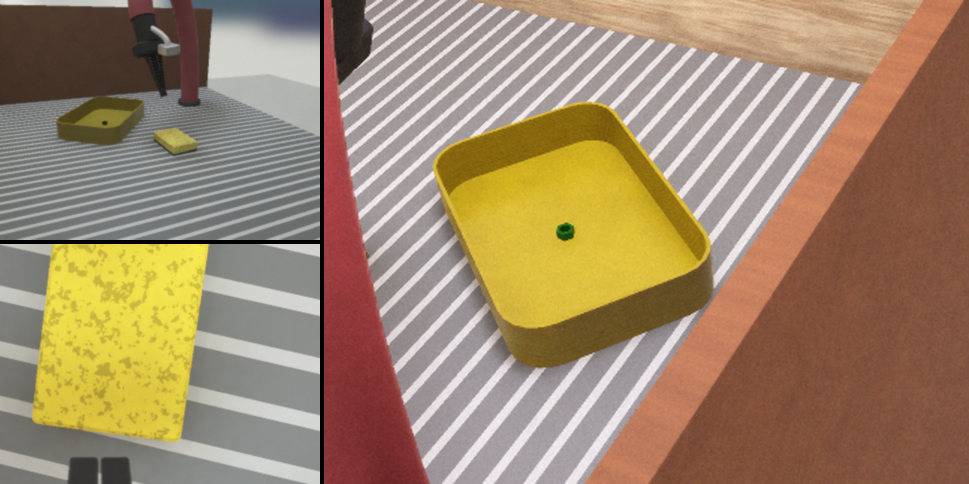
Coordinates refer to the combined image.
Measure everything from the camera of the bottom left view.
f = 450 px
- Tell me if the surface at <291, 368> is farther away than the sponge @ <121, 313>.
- Yes.
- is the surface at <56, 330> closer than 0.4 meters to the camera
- Yes.
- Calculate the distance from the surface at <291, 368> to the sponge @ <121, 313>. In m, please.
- Around 0.097 meters, point to point.
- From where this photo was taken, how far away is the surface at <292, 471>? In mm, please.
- I'd say 246 millimeters.
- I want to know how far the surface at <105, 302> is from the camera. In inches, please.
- It's about 8.5 inches away.
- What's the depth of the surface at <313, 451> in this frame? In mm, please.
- Estimated at 247 millimeters.
